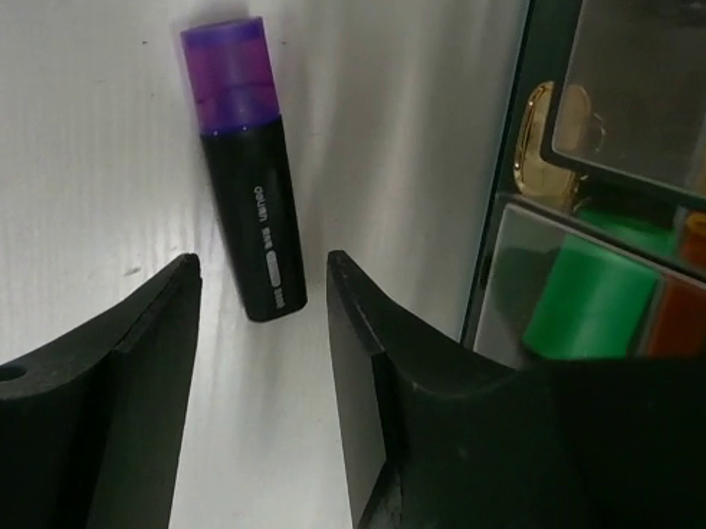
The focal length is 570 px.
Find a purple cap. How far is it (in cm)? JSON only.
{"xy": [232, 78], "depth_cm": 17.2}
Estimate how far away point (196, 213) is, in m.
0.196
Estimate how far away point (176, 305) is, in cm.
11.2
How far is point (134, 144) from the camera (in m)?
0.183
